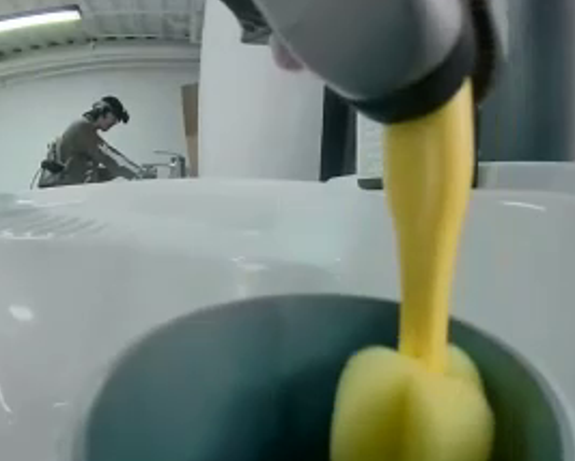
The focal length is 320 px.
Operator: i need the depth for the yellow brush at x=412, y=436
Robot: 5.0 cm
Operator: Find the depth of the point at x=250, y=186.
Robot: 47.9 cm
Operator: For this image, determine the depth of the point at x=134, y=70.
Robot: 367.9 cm
